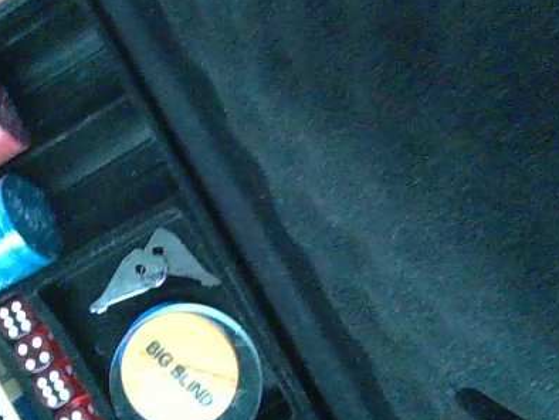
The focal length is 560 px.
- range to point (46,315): 22 cm
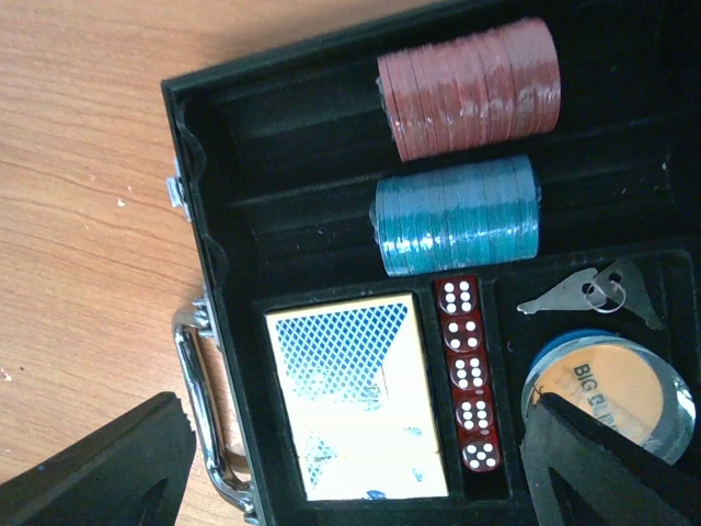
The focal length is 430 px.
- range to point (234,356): 18 cm
